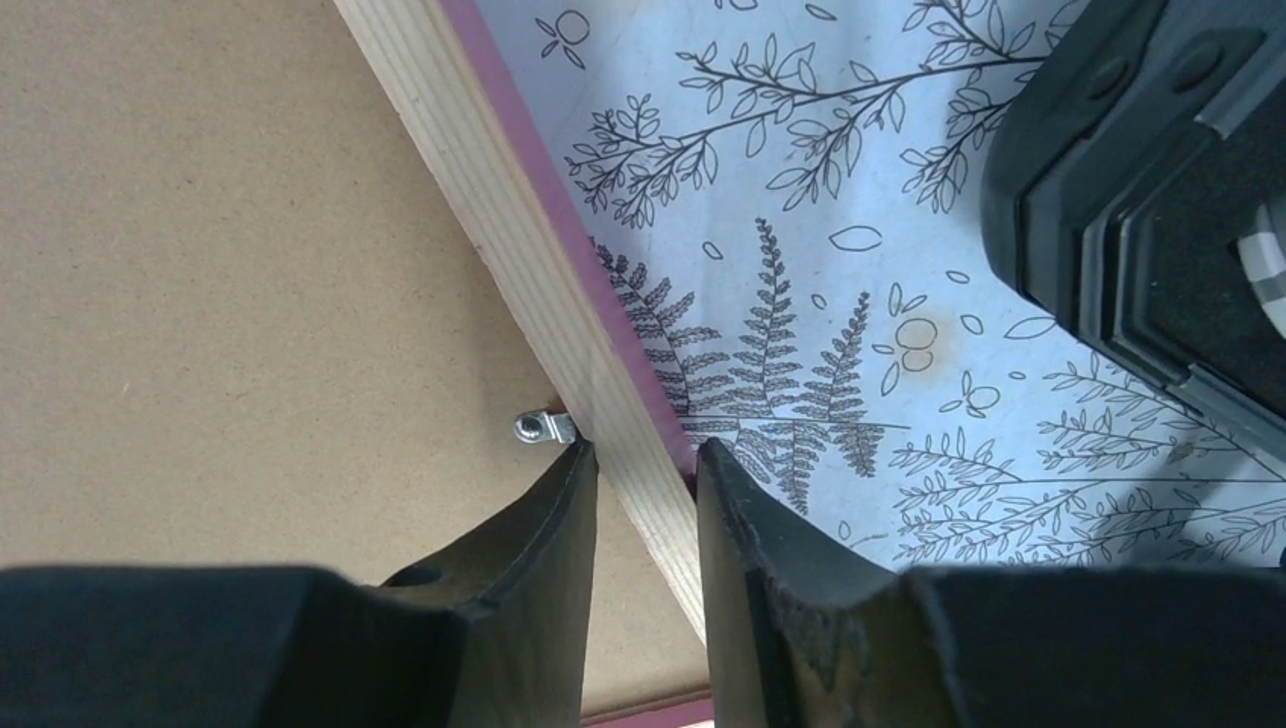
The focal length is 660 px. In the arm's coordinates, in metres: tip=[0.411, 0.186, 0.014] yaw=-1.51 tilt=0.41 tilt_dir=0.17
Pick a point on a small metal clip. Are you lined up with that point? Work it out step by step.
Small metal clip: pixel (537, 425)
Spot straight below the gripper: (645, 452)
Gap right in the picture ~ -0.025 m
Gap up in the picture ~ 0.006 m
Picture right, in the arm's axes = (cos(yaw), sin(yaw)) = (cos(-1.51), sin(-1.51)) = (0.061, -0.998)
Picture up, in the arm's axes = (-sin(yaw), cos(yaw)) = (0.998, 0.061)
Move = gap right * picture right + gap up * picture up = -0.025 * (0.061, -0.998) + 0.006 * (0.998, 0.061) = (0.004, 0.025) m
Goal = tip + move = (0.411, 0.186) + (0.004, 0.025) = (0.415, 0.211) m
Length of the move = sqrt(0.004**2 + 0.025**2) = 0.025 m
Lined up (within 0.02 m)? 0.025 >= 0.02, so no
